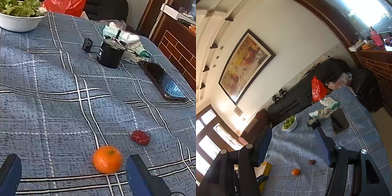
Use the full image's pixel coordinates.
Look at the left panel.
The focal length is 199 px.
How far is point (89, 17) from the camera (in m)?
1.445
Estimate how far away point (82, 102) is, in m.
0.338
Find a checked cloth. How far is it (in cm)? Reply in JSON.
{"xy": [43, 88], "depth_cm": 33.7}
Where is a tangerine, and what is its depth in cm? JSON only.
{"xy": [106, 158], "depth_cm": 23.6}
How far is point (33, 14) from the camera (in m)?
0.455
